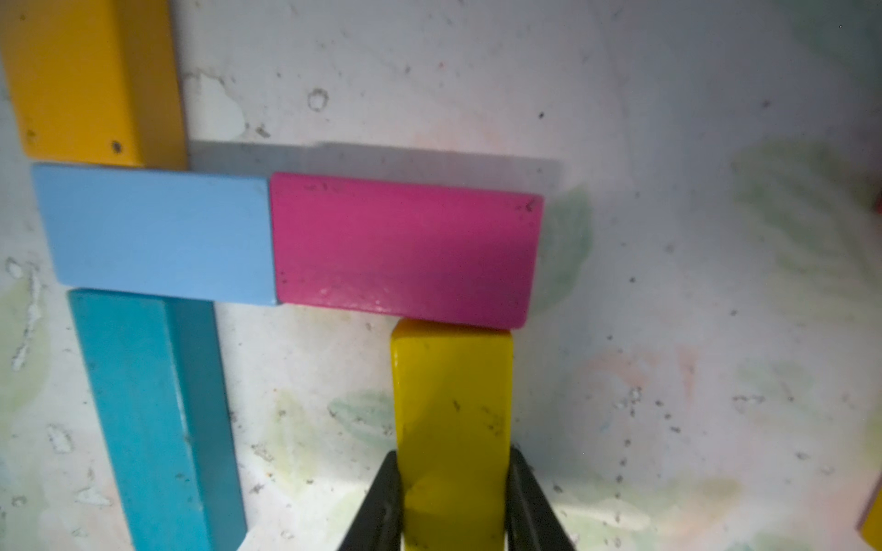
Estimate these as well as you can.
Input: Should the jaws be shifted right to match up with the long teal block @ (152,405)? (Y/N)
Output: N
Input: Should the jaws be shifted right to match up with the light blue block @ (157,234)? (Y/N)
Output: N
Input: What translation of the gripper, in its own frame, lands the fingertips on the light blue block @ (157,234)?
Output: 68 mm left, 65 mm up and 7 mm forward
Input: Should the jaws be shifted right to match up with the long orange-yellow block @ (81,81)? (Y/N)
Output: N
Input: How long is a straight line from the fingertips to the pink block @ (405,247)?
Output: 64 mm
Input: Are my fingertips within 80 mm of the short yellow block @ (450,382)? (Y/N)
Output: Y
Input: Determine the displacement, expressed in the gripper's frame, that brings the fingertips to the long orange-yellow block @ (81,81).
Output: 79 mm left, 94 mm up and 15 mm forward
